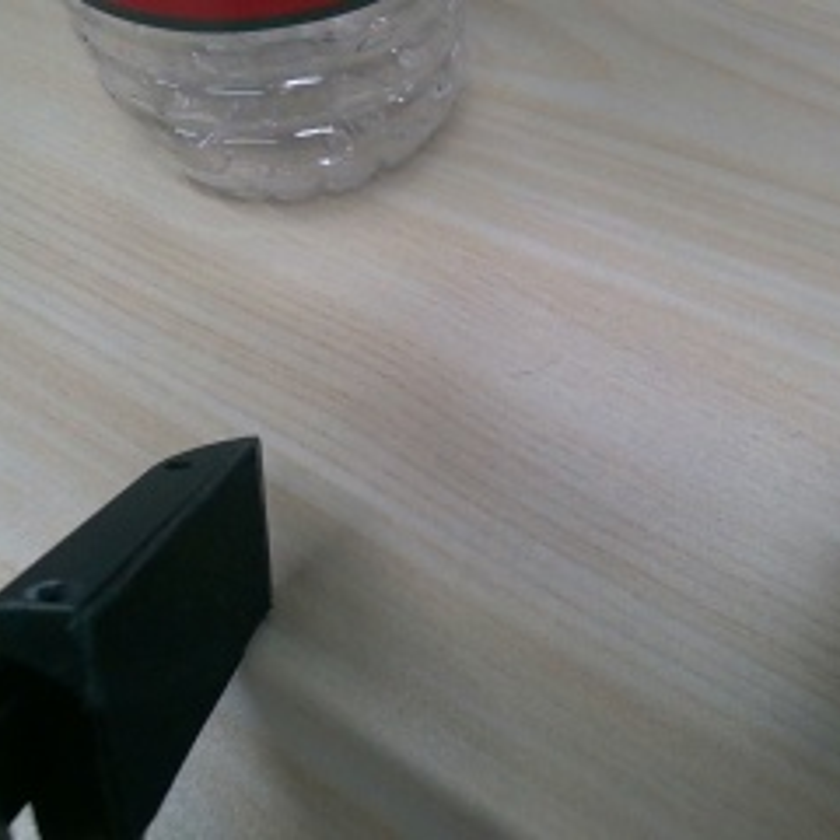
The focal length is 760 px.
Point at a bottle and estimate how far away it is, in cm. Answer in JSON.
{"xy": [292, 92], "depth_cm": 11.2}
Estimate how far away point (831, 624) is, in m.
0.10
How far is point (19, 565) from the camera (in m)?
0.10
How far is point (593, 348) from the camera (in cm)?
12.0
